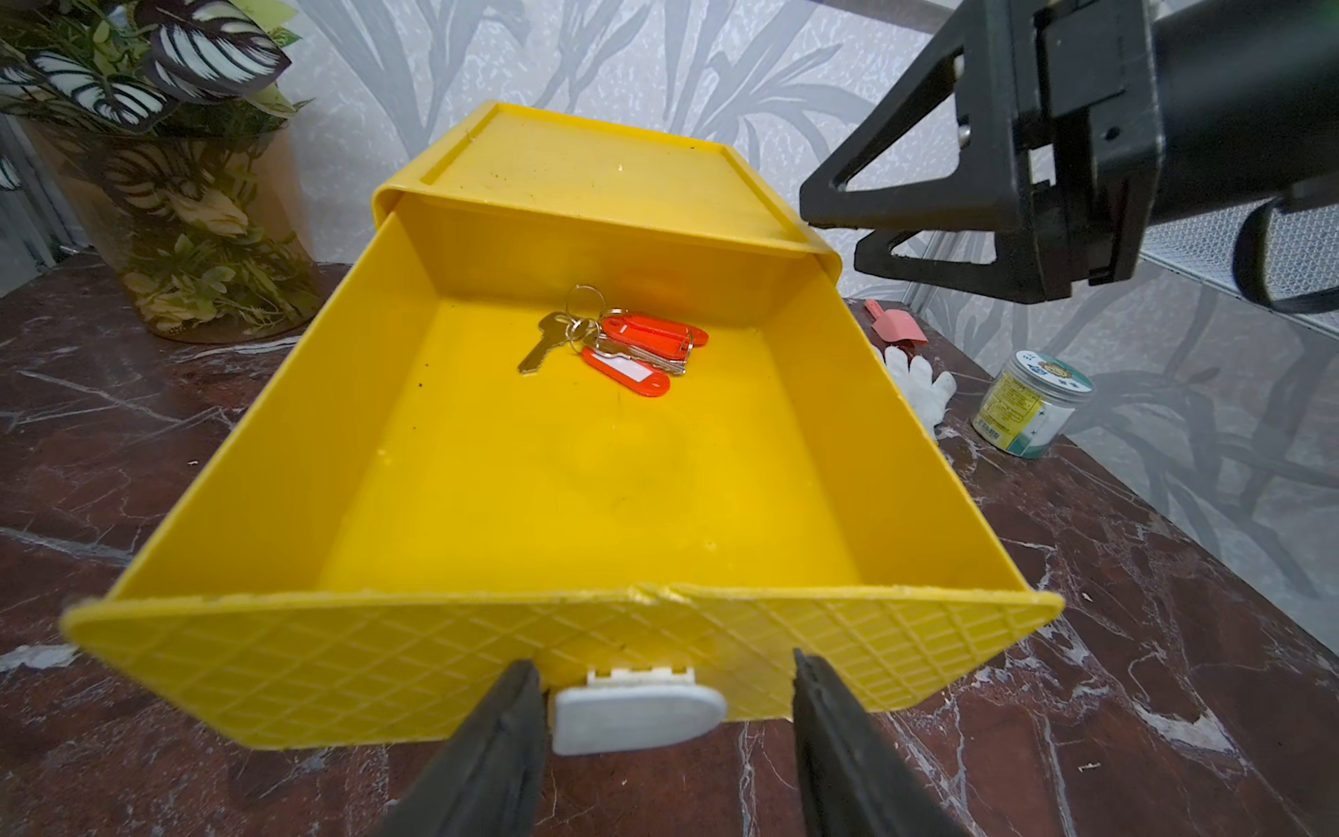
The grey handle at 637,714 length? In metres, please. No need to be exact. 0.04 metres.
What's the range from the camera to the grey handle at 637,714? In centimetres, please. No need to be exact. 10 centimetres.
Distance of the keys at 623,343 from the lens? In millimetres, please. 236 millimetres.
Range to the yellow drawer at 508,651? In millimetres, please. 93 millimetres.
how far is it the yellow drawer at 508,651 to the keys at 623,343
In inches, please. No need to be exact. 6 inches.
